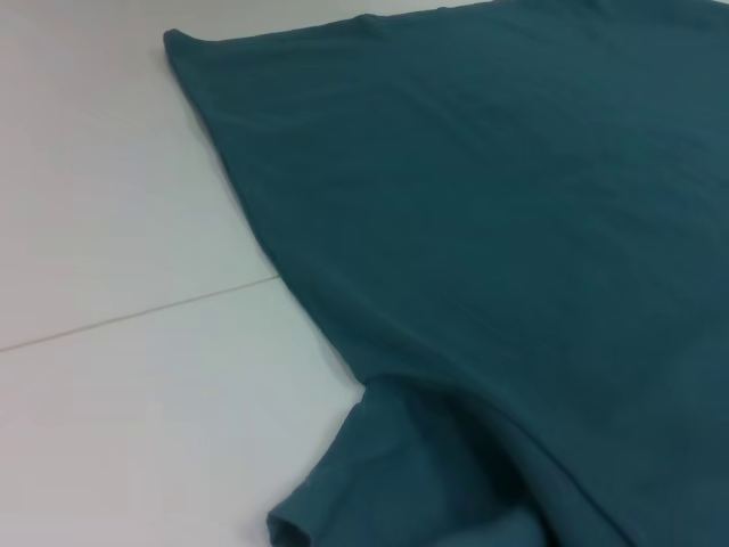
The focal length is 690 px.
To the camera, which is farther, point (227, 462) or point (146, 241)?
point (146, 241)

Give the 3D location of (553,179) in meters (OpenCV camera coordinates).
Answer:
(0.118, -0.060, 0.421)

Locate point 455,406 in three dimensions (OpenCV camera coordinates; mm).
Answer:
(39, 51, 276)

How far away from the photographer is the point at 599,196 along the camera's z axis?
40.5cm

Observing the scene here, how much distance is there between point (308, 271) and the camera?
34.9cm

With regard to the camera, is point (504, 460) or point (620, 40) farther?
point (620, 40)

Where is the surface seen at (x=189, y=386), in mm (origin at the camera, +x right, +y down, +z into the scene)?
(-70, 45, 290)

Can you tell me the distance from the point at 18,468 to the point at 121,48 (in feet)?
1.47

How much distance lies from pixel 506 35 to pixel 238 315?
415 mm

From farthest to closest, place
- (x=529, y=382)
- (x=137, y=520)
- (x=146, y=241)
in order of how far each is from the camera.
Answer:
(x=146, y=241) → (x=529, y=382) → (x=137, y=520)

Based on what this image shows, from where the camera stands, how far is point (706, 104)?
50.5cm

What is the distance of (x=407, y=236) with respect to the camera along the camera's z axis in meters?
0.37

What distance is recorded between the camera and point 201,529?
237 millimetres

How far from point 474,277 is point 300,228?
0.10 m

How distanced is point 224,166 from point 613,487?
294 mm

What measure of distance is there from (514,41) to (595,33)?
0.252 feet

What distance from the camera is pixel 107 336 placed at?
31.5 centimetres

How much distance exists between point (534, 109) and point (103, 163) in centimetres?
29.7

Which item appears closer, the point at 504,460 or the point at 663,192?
the point at 504,460

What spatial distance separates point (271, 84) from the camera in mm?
529

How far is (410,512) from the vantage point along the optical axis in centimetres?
24.0

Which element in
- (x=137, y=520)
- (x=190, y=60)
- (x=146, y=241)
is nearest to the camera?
(x=137, y=520)

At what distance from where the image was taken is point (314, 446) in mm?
264
